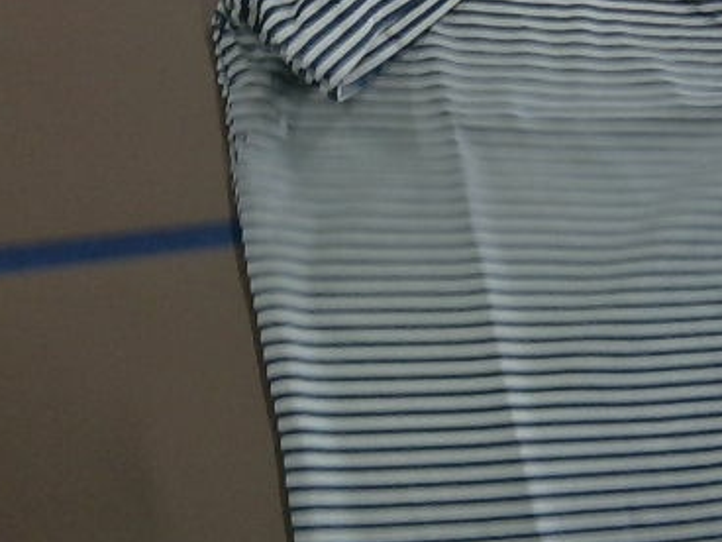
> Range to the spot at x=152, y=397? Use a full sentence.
Measured from the camera, the spot at x=152, y=397 is 29.8 cm away.
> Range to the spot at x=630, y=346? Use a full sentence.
Measured from the camera, the spot at x=630, y=346 is 33.3 cm away.
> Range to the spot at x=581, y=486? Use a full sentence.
Measured from the camera, the spot at x=581, y=486 is 31.3 cm away.
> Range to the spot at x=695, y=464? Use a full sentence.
Measured from the camera, the spot at x=695, y=464 is 32.4 cm away.
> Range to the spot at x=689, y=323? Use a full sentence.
Measured from the camera, the spot at x=689, y=323 is 34.0 cm away.
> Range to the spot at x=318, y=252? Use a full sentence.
Measured from the camera, the spot at x=318, y=252 is 32.2 cm away.
